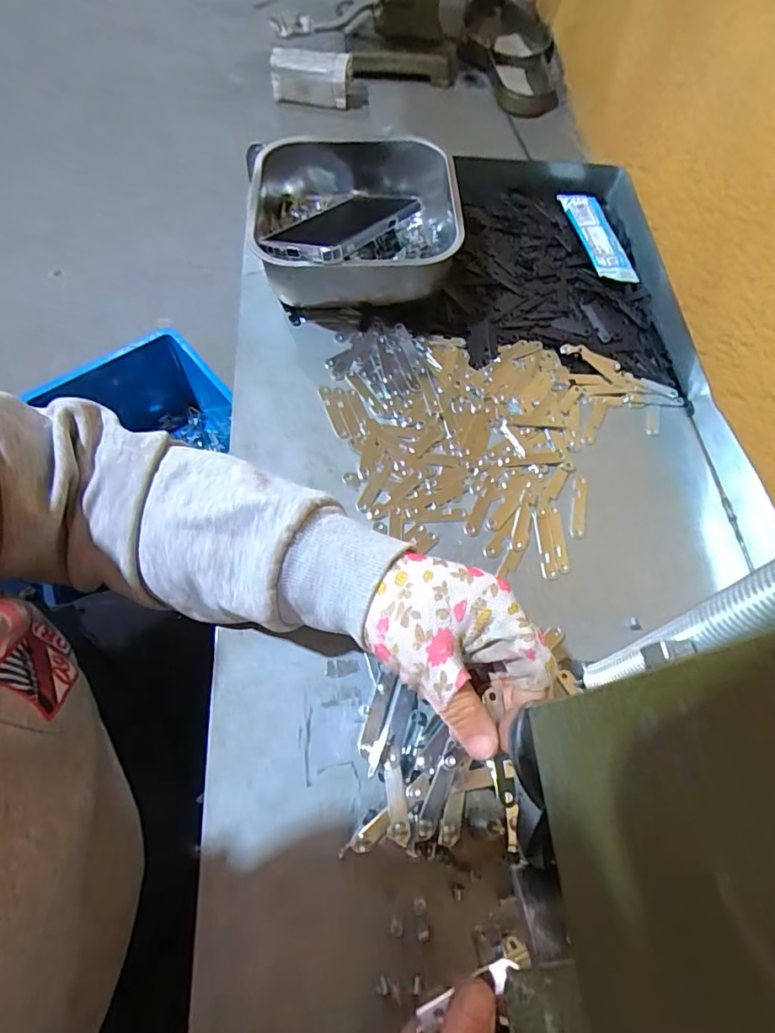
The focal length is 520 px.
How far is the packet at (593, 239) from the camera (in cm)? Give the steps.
Opposite edges: (574, 194), (622, 283)
Physical span ≈ 10.3 cm
Span in the image = √((622 - 574)² + (283 - 194)²) = 101 px
Depth = focal length × physical span / span in the image = 520 × 10.3 / 101 = 53.0 cm
